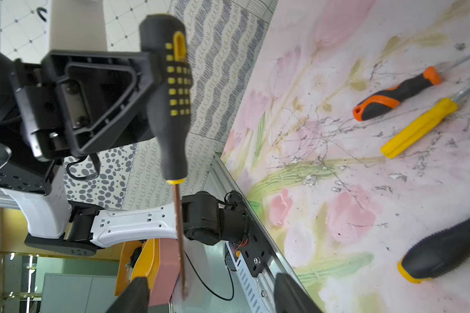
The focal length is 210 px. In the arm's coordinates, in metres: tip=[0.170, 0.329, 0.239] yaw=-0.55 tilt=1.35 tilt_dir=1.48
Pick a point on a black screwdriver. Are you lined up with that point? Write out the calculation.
Black screwdriver: at (168, 119)
Where the gripper would land if lowered vertically: (454, 306)
Offset right in the picture ≈ 0.004 m
Offset up in the picture ≈ 0.081 m
Picture right, in the arm's axes = (cos(yaw), sin(yaw)) = (cos(-0.55), sin(-0.55)) = (0.853, -0.523)
Picture up, in the arm's axes = (-sin(yaw), cos(yaw)) = (0.523, 0.853)
Move = offset right × picture right + offset up × picture up = 0.004 × (0.853, -0.523) + 0.081 × (0.523, 0.853) = (0.046, 0.067) m
Goal = tip + move = (0.170, 0.329) + (0.046, 0.067) = (0.216, 0.396) m
Length of the move = √(0.046² + 0.067²) = 0.081 m
Lined up (within 0.02 m)? 0.081 ≥ 0.02, so no
